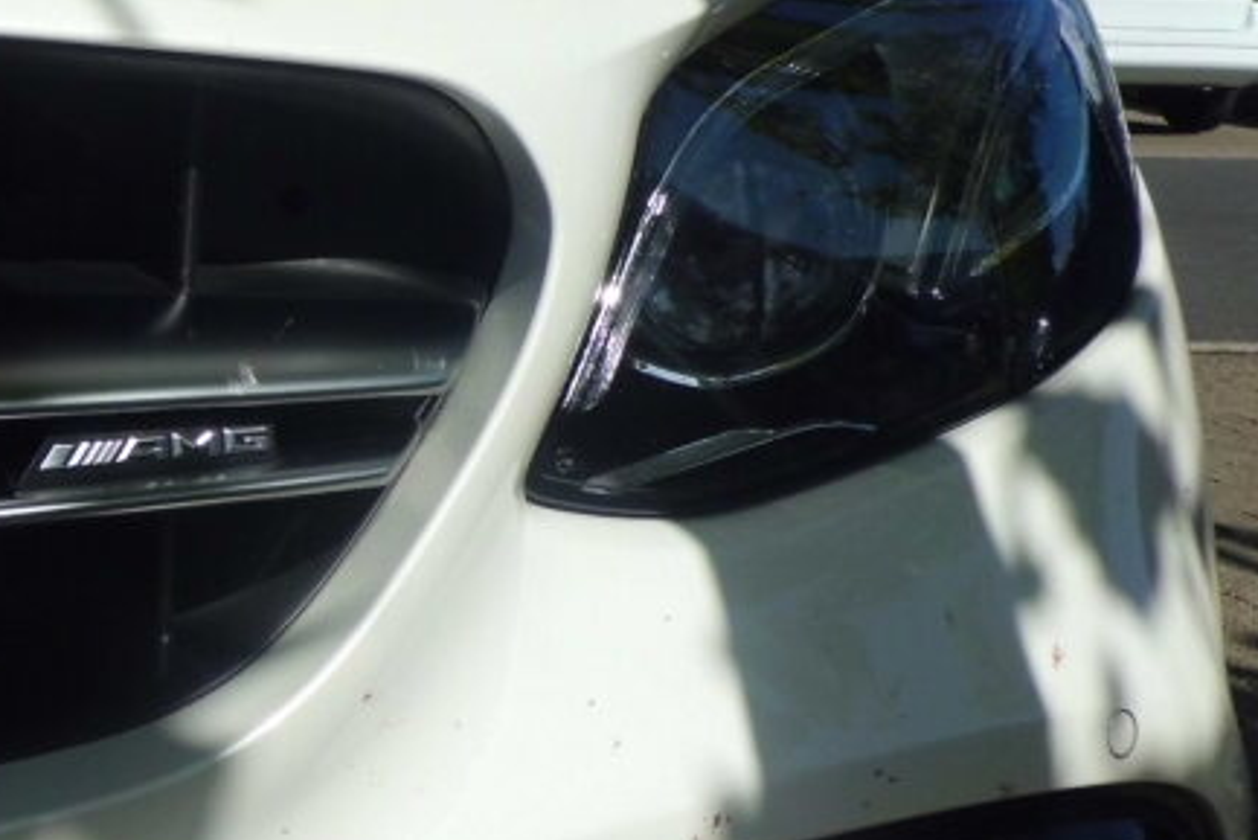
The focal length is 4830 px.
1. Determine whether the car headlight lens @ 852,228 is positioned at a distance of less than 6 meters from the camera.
Yes
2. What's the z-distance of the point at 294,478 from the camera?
2.38 meters
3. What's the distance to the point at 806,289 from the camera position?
2.48 meters
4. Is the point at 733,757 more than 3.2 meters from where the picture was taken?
No
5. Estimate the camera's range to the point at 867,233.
2.52 meters
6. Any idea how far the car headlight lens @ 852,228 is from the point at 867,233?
0.01 meters
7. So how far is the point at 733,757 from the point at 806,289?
0.26 meters
